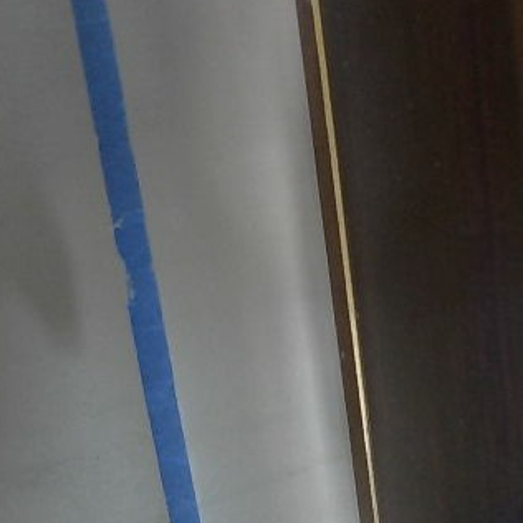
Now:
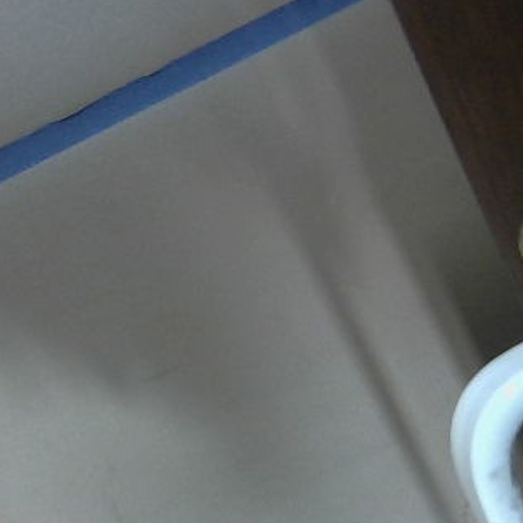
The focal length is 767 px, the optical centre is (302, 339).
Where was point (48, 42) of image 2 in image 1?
out of view
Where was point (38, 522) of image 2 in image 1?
out of view
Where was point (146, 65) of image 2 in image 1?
out of view
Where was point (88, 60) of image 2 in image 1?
out of view
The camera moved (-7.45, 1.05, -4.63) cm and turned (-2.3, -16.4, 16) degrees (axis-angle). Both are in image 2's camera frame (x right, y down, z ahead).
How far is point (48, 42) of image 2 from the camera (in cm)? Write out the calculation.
In image 1: out of view, so can't triangulate
Depth: about 24.9 cm
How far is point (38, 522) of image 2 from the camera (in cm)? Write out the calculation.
In image 1: out of view, so can't triangulate
Depth: about 26.7 cm
